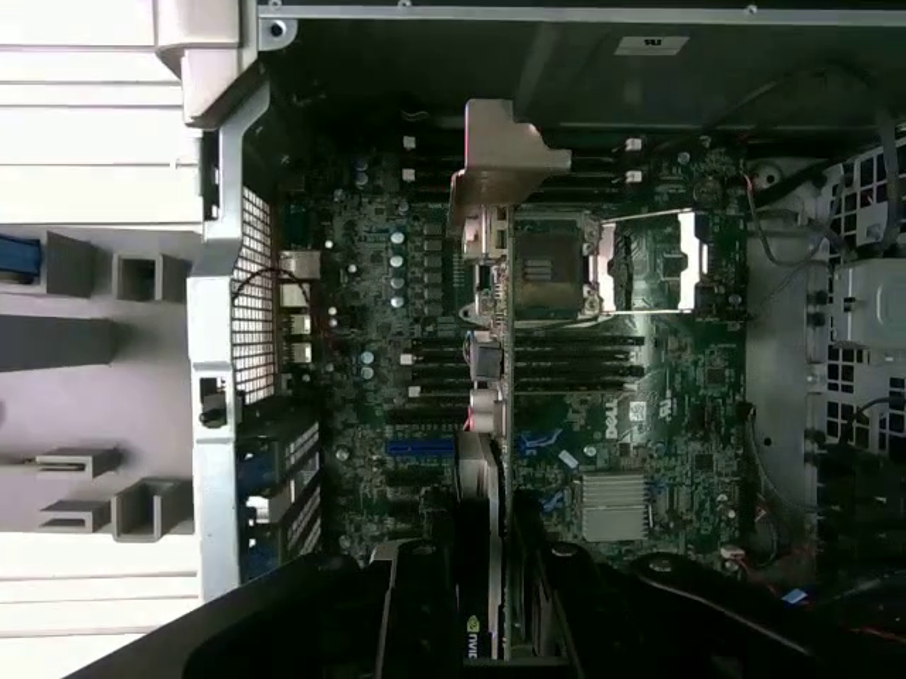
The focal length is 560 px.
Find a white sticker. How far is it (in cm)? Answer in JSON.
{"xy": [633, 45], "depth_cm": 25.8}
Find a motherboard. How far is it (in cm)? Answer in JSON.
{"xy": [630, 374], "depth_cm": 36.9}
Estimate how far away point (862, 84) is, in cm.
28.4
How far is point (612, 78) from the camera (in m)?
0.29
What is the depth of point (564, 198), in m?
0.36
